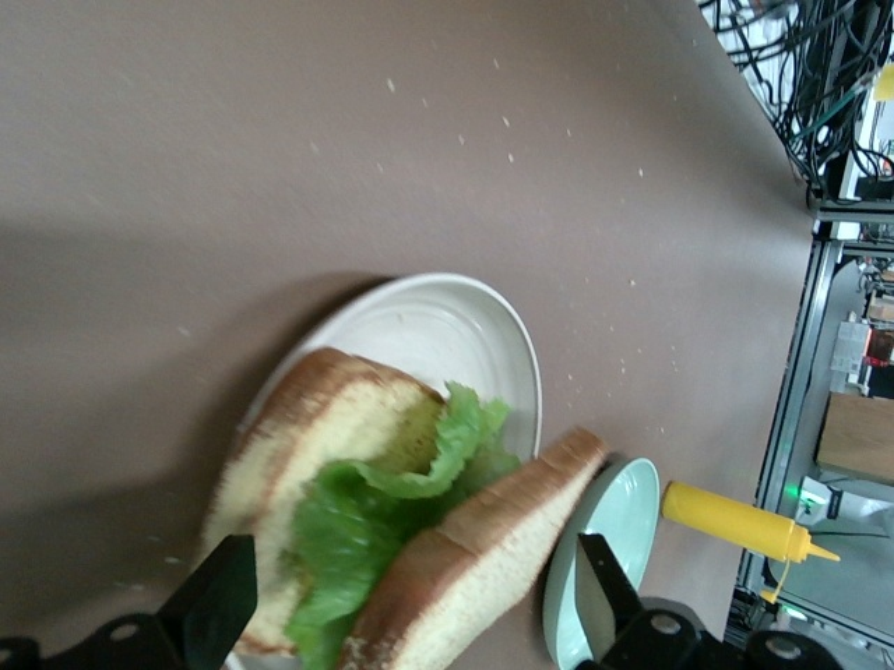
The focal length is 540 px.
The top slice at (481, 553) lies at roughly 181 millimetres from the camera.
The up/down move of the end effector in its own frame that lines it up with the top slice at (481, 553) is 10 millimetres down.
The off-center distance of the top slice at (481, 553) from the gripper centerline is 20 millimetres right.
